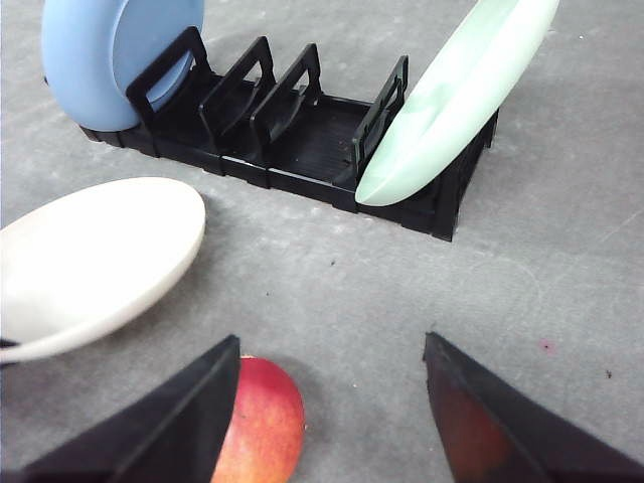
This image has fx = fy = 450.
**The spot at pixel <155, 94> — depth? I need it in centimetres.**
~43.3 centimetres.

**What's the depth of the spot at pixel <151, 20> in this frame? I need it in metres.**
~0.396 metres.

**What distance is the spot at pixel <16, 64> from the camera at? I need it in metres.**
~0.617 metres.

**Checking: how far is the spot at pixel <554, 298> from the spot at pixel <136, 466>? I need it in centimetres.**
~30.3 centimetres.

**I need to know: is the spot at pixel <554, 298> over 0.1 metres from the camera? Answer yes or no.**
Yes.

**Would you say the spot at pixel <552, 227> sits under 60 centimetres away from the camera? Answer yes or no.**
Yes.

